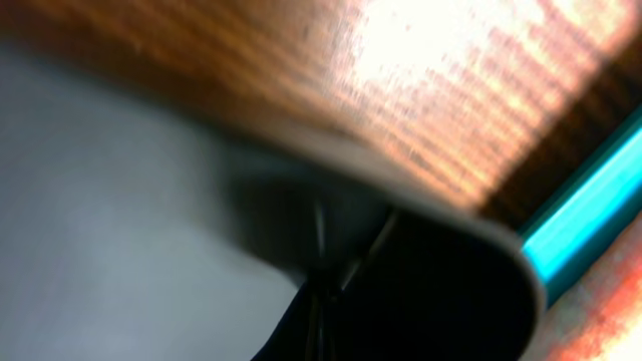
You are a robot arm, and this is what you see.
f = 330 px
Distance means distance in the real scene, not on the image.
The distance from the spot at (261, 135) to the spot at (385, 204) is 4cm.
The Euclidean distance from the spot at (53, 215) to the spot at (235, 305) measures 5cm.
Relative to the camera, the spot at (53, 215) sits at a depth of 8cm.
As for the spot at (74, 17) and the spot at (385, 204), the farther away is the spot at (385, 204).
